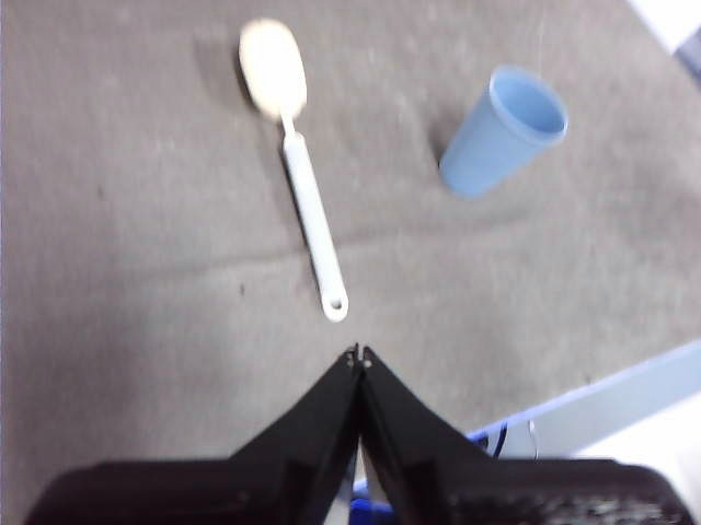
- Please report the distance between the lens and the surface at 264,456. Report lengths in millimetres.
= 79
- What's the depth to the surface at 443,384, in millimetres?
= 388
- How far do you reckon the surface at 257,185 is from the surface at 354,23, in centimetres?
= 26.3
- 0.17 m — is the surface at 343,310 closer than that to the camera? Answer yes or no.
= no
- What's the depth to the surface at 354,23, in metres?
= 0.553
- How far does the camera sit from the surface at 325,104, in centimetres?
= 47.9
